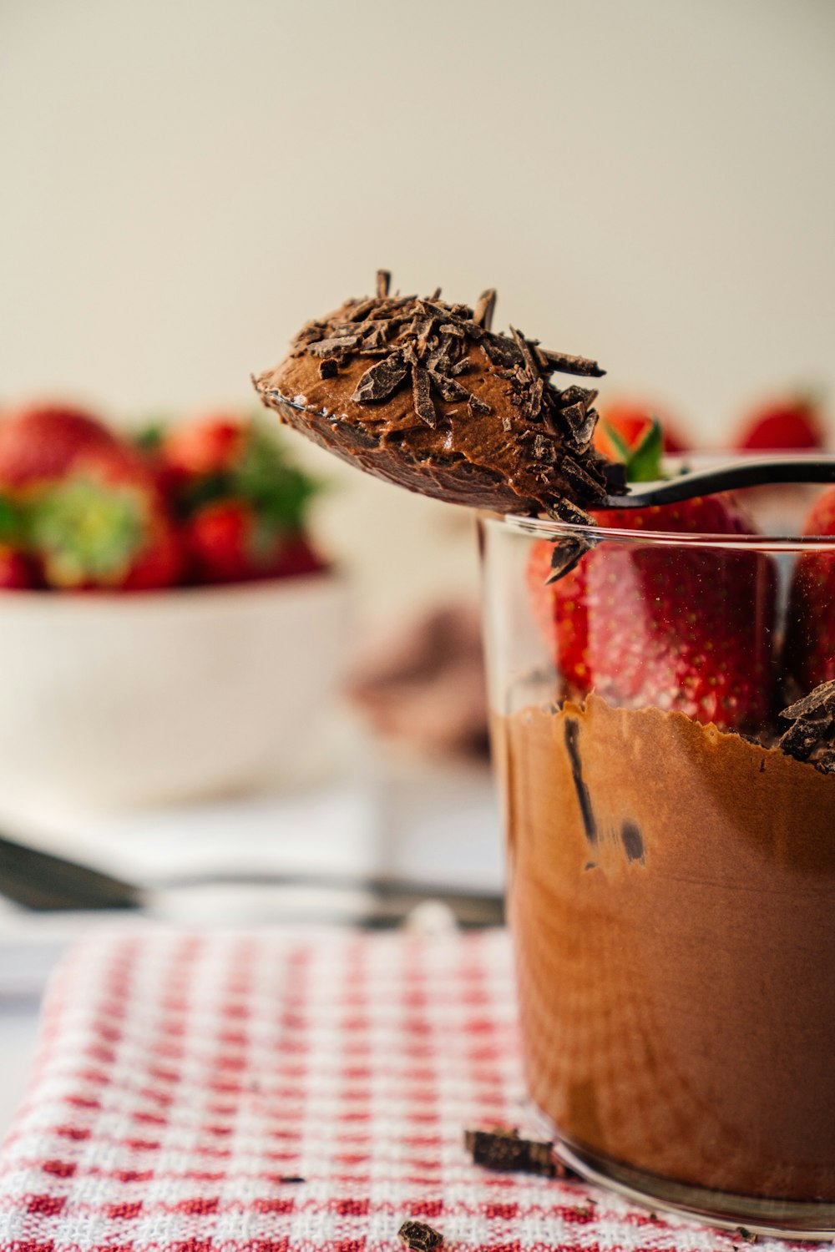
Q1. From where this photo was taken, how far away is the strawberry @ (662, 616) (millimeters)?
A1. ~218mm

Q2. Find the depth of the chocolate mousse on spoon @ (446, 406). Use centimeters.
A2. ~21.1cm

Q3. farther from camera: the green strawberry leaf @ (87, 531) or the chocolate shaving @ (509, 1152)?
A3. the green strawberry leaf

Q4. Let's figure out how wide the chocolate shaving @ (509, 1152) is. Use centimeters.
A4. ~0.6cm

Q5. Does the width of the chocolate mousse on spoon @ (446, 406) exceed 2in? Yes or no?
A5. no

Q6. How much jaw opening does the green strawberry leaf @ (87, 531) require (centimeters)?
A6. ~2.6cm

